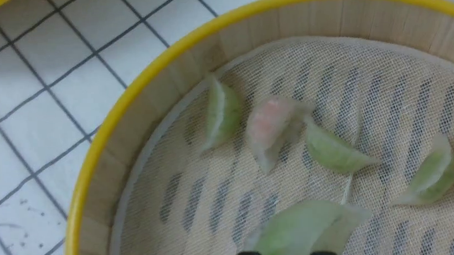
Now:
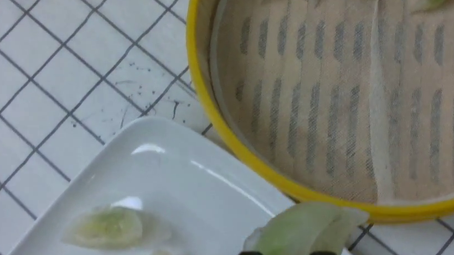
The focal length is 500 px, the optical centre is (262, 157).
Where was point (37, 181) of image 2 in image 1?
out of view
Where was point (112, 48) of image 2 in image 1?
[3, 177]
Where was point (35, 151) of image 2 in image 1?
out of view
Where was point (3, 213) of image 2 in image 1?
out of view
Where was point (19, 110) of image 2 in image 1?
out of view
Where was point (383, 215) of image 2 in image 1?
out of view
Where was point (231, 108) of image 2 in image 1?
out of view
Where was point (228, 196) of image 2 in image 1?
out of view
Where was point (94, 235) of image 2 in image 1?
out of view
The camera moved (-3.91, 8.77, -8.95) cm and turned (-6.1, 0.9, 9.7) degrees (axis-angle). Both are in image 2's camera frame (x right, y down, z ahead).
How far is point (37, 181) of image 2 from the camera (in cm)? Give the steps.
Same point in image 1: out of view, so can't triangulate
Depth by eye: about 36.9 cm
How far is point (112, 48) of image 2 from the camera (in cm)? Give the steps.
Same point in image 1: (3, 177)
Lens distortion: small
Without the rotation = (3, 177) rotated by (6.1, -0.9, -9.7) degrees = (-4, 168)
Disparity in y = 168 - 48 = 120 px
Pixels from centre = 168 - 157 = 11 px
Depth = (focal length * move down - pixels from centre * move ahead) / disparity = (500 * 8.77 - 11 * (-8.95)) / 120 = (4385 - (-98.45)) / 120 = 4483.45 / 120 = 37.4 cm
